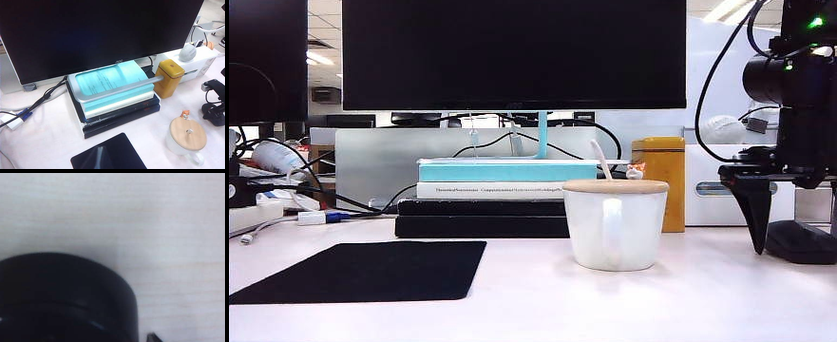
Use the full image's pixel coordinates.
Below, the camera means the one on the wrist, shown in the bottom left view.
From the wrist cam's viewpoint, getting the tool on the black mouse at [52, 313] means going up.
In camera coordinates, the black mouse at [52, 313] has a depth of 69 mm.
